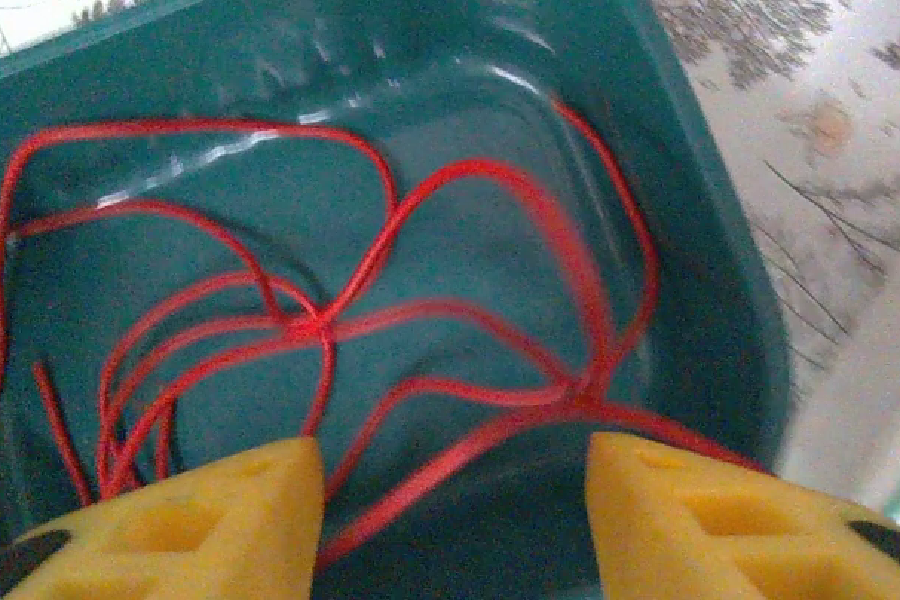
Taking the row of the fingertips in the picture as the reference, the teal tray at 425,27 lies above it.
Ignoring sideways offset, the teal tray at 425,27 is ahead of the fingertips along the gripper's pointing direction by 114 mm.
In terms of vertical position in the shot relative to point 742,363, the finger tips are further down.
